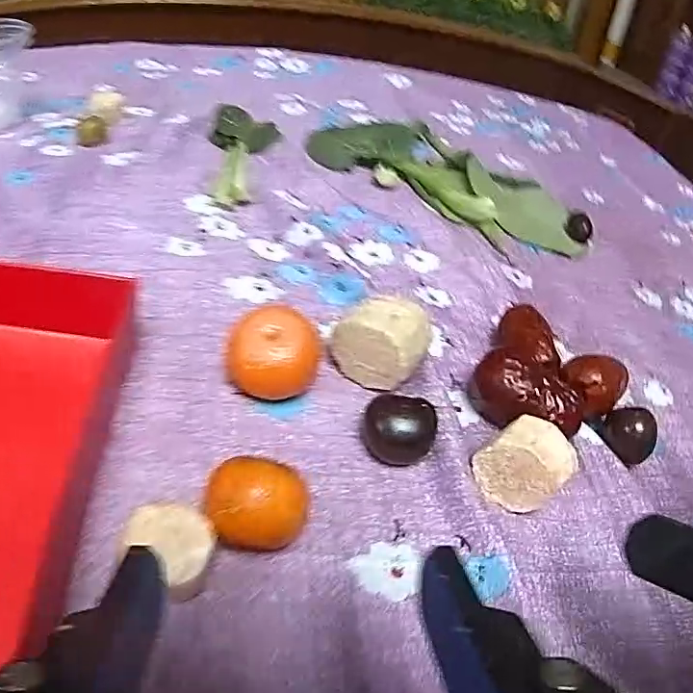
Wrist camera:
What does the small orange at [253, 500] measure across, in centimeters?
I'd put it at 3.1 cm.
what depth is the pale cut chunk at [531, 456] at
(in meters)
Close to 0.197 m.
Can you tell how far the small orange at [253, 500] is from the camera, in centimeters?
Maybe 17.0 cm.
